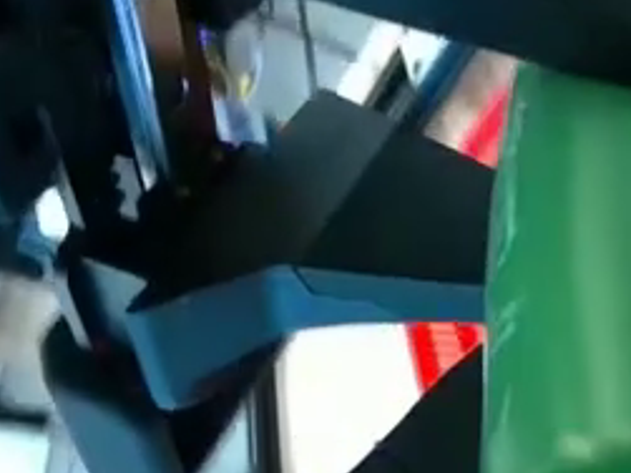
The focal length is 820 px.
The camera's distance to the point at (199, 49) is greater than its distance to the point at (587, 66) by 5 cm.
